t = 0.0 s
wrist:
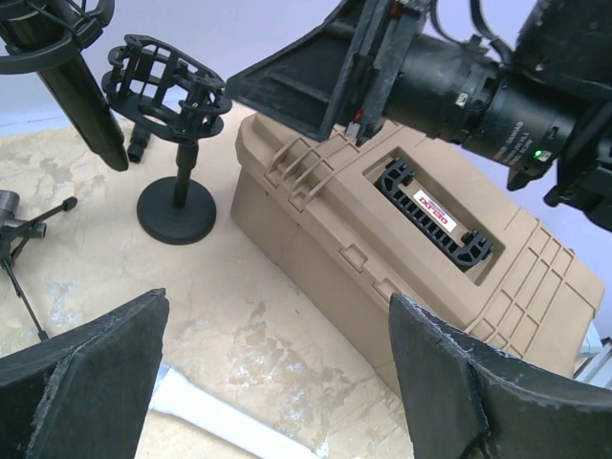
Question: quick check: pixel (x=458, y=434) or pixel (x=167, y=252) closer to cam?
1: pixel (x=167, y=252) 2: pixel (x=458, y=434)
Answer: 2

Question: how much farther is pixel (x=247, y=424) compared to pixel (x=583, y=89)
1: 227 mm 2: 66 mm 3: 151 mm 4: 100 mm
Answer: 1

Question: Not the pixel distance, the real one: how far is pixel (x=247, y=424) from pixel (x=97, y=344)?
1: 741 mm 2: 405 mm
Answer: 2

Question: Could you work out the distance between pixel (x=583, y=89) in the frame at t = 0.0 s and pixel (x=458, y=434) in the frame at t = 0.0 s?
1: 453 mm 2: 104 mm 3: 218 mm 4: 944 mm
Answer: 3

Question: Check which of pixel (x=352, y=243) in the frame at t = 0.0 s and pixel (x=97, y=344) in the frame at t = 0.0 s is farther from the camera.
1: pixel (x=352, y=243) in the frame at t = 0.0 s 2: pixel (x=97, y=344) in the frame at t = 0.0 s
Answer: 1

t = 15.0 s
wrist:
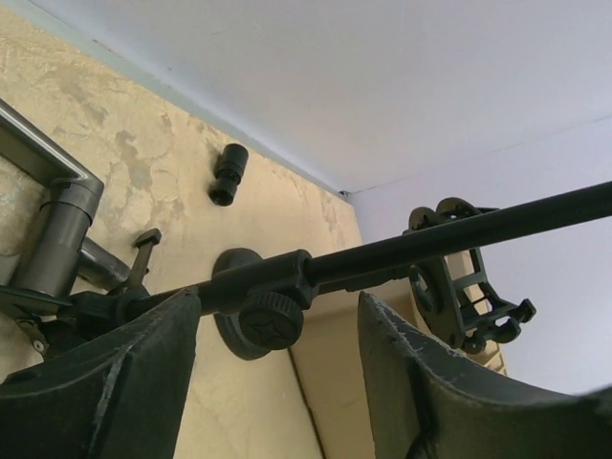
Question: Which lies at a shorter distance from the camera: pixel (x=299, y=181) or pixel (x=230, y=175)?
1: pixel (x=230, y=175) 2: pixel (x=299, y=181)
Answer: 1

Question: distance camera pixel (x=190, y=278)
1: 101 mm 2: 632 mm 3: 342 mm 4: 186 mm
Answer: 3

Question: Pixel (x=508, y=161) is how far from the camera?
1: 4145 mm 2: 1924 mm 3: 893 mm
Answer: 3

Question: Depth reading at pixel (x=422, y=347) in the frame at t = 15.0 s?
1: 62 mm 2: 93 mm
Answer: 2

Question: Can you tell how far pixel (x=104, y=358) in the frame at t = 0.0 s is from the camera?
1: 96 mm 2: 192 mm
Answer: 1

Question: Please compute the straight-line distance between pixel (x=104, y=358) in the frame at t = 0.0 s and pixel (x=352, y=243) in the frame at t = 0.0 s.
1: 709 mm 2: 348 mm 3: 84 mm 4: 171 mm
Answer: 2

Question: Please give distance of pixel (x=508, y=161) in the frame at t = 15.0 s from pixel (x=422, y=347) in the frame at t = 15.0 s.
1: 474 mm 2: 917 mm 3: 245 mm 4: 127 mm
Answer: 2

